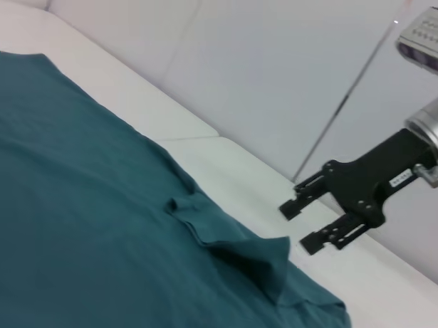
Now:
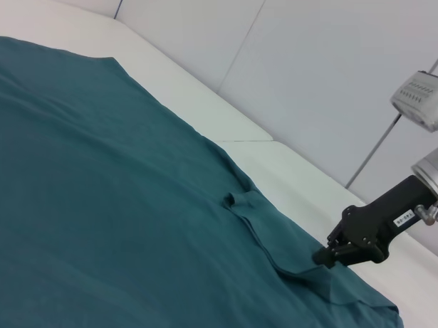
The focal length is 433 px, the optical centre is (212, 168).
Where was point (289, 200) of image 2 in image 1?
[235, 199]
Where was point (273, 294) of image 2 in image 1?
[219, 303]
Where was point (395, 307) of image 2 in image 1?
[342, 303]
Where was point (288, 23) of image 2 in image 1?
[228, 16]
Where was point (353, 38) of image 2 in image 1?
[293, 30]
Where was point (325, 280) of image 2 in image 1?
[272, 283]
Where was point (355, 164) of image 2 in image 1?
[299, 157]
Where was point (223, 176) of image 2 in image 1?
[166, 178]
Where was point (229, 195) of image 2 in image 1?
[171, 200]
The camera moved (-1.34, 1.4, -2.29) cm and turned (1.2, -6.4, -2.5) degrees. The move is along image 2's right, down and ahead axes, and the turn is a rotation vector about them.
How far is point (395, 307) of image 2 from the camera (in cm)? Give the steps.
Same point in image 1: (342, 303)
Lens distortion: small
With the camera's turn undone = (342, 303) rotated by (-1.2, 6.4, 2.5) degrees = (391, 326)
Parallax in y = 326 - 307 = 19 px
Pixels from centre = 326 - 168 = 158 px
Depth = (focal length * move down - pixels from centre * move ahead) / parallax = (433 * 1.4 - 158 * (-2.29)) / 19 = (606.2 - (-361.82)) / 19 = 968.02 / 19 = 50.9 cm
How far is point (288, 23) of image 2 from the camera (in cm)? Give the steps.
Same point in image 1: (228, 16)
Lens distortion: small
With the camera's turn undone = (228, 16) rotated by (-1.2, 6.4, 2.5) degrees = (283, 26)
Parallax in x = 283 - 288 = -5 px, too small to triangulate
Estimated depth ~ 92.5 cm
